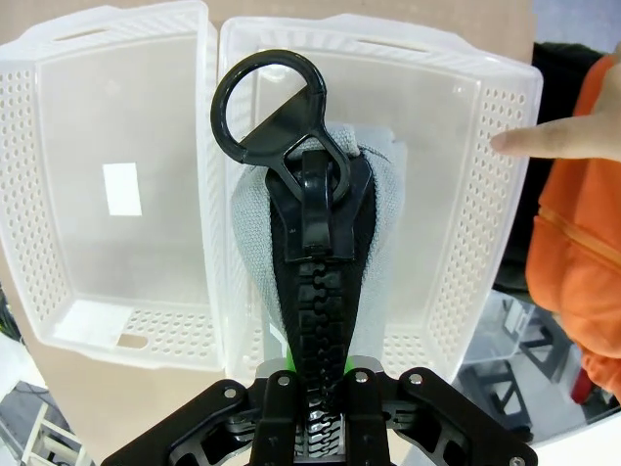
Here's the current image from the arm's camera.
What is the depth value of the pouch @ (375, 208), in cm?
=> 11.0
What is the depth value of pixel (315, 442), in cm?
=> 10.3
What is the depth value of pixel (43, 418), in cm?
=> 176.2
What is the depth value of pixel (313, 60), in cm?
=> 25.4
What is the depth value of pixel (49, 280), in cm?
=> 30.2
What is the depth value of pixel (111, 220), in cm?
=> 30.8
